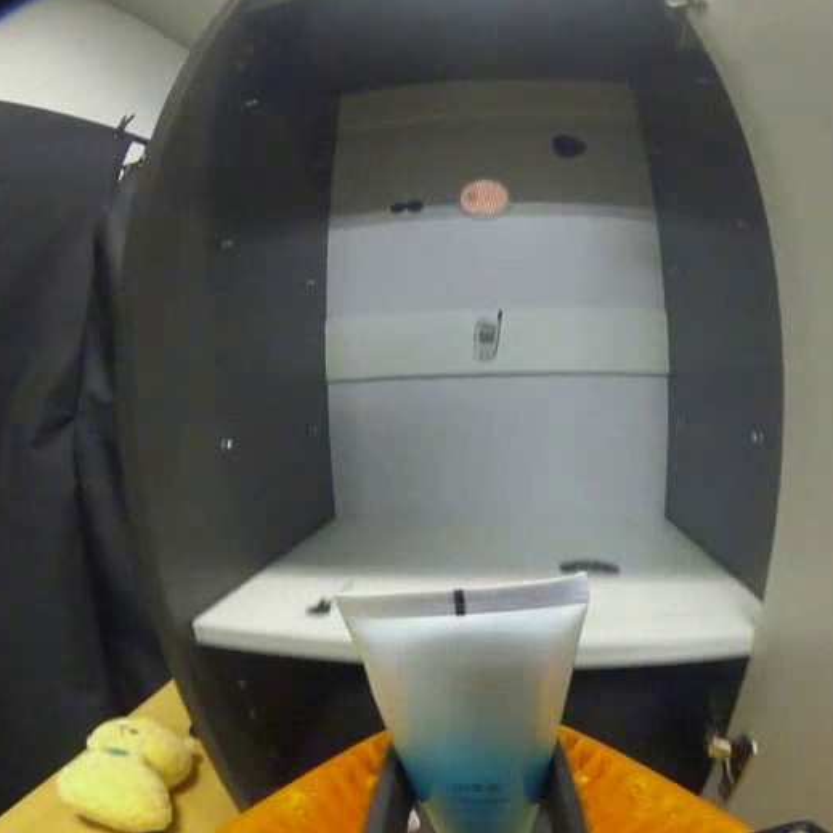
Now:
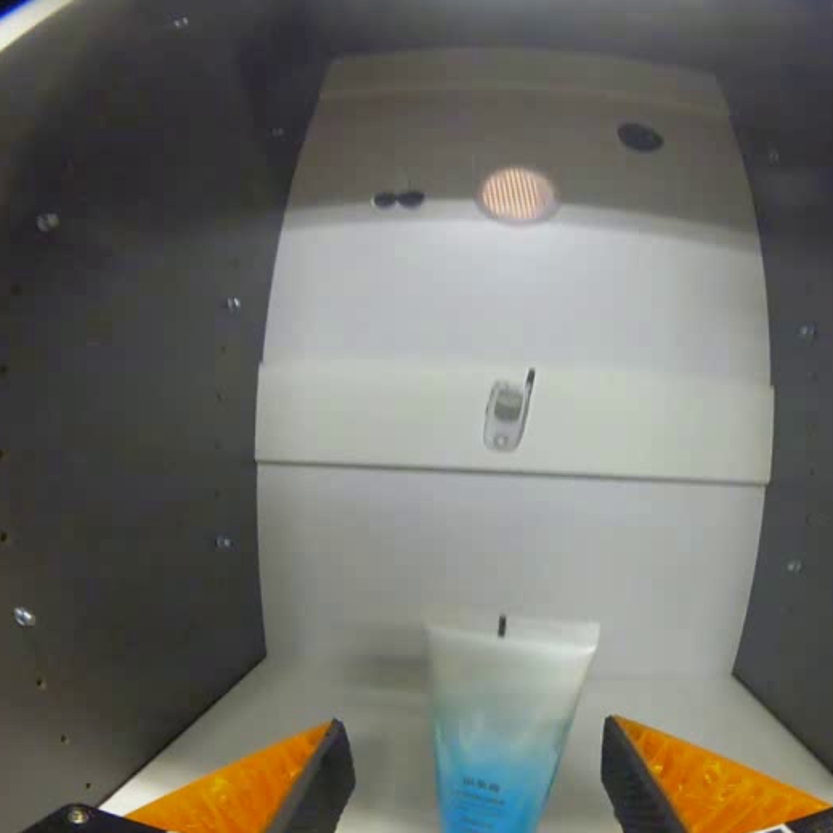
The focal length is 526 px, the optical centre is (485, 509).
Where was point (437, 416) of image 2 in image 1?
[441, 344]
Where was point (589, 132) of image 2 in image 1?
[531, 146]
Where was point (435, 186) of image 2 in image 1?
[429, 196]
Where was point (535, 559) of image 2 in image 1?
[513, 430]
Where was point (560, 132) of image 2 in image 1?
[511, 146]
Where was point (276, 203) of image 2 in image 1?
[323, 212]
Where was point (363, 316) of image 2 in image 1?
[390, 285]
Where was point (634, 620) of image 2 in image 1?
[585, 470]
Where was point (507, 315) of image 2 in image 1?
[483, 278]
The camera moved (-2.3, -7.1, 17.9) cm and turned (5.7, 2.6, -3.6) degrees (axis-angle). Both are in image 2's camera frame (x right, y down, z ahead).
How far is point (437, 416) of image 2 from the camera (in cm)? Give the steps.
Same point in image 1: (441, 344)
Lens distortion: too large to triangulate
Depth ≈ 31.2 cm
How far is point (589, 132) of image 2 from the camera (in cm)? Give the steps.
Same point in image 1: (531, 146)
Lens distortion: too large to triangulate
Depth ≈ 28.9 cm
